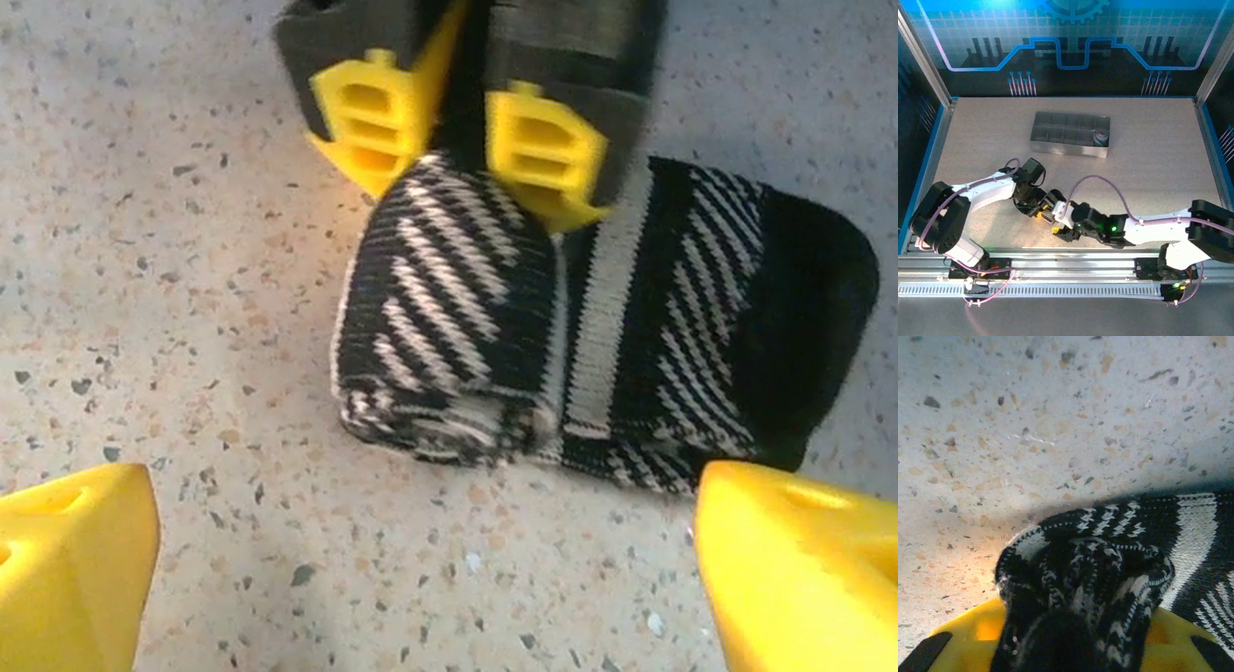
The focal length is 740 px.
hmm, the black-and-white striped knit sock at x=620, y=317... left of my hand or right? Tell me briefly.
Confirmed: right.
How much farther forward along the tool axis is the black-and-white striped knit sock at x=620, y=317 than the fingertips? Tell me briefly.
About 7.8 centimeters along the axis.
